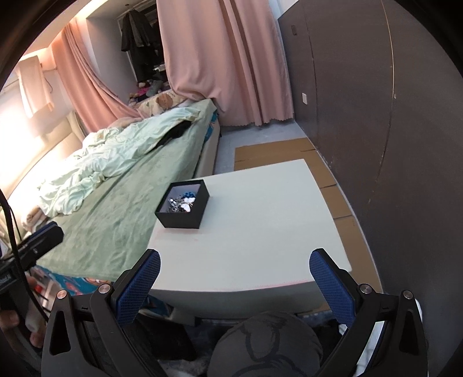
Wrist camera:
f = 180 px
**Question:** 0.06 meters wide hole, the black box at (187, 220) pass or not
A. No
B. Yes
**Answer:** A

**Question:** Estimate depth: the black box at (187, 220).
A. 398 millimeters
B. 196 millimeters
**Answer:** A

